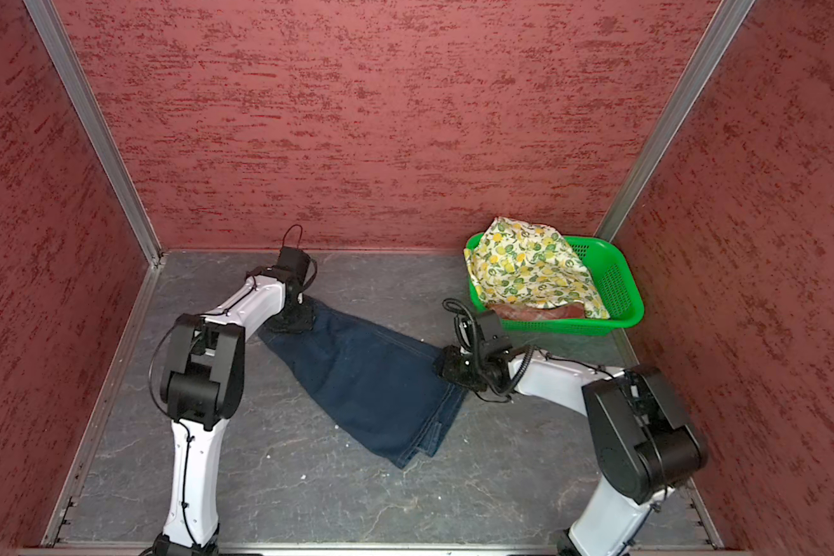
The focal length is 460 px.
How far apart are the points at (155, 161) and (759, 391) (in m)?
1.263
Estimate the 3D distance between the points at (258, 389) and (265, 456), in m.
0.152
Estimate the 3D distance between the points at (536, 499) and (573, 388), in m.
0.365
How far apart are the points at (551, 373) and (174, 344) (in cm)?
50.6
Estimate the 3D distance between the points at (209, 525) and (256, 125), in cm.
76.3
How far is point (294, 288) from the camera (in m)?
0.819
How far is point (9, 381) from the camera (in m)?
0.750
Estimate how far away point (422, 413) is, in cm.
92.5
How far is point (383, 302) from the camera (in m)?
1.148
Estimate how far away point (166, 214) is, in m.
1.185
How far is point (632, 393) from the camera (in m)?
0.549
